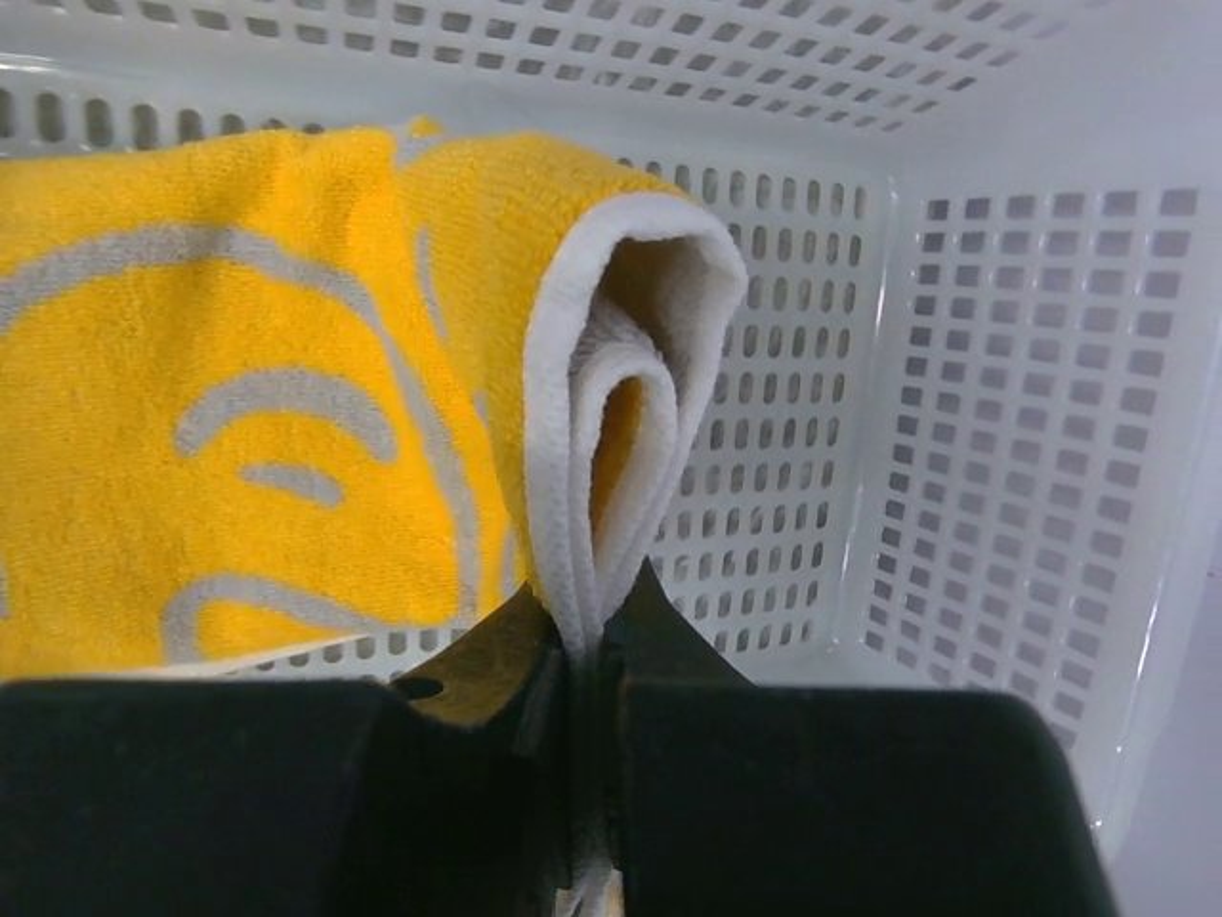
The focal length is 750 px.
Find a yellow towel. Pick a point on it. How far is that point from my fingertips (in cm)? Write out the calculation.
Where the fingertips would meet: pixel (598, 548), depth ≈ 14.9 cm
Yellow towel: pixel (333, 383), depth ≈ 18.9 cm
Ahead = object depth − fingertip depth = 18.9 − 14.9 = 4.0 cm
Right of the fingertips ≈ -6.8 cm
Down from the fingertips ≈ -3.7 cm
Total distance = √(ahead² + right² + down²) = √(4.0² + (-6.8)² + (-3.7)²) = 8.7 cm
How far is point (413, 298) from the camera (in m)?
0.178
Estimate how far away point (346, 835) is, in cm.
3.0
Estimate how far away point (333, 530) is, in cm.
19.4
